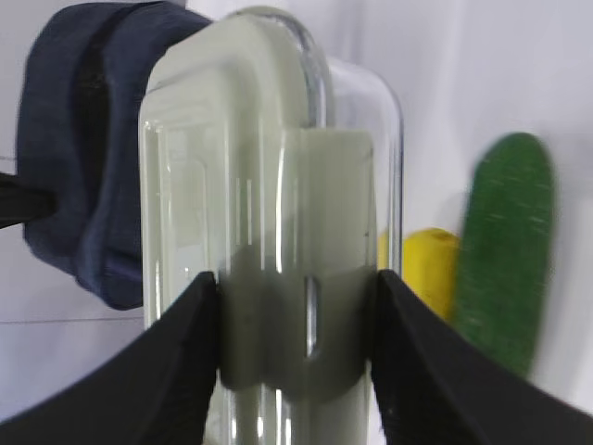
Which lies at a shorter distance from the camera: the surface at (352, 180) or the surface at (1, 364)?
The surface at (352, 180).
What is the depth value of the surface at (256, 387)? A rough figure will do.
4 inches.
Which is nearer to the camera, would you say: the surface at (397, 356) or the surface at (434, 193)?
The surface at (397, 356).
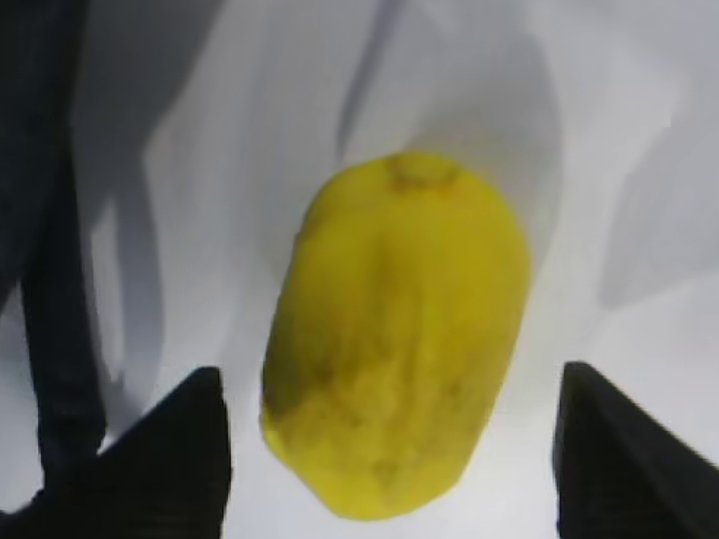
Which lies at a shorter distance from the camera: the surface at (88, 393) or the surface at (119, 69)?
The surface at (119, 69).
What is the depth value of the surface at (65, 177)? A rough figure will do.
7 inches.
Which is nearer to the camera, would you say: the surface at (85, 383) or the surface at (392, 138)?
The surface at (392, 138).
